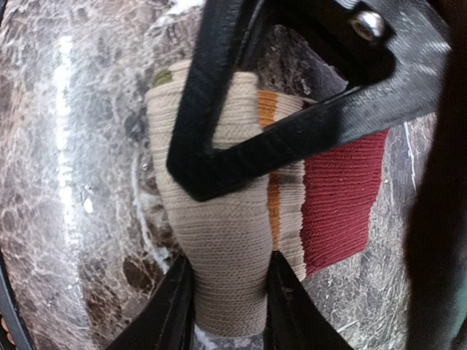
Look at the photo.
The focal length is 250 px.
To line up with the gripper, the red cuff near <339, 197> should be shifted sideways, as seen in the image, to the left.
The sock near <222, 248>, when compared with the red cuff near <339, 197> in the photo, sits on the left.
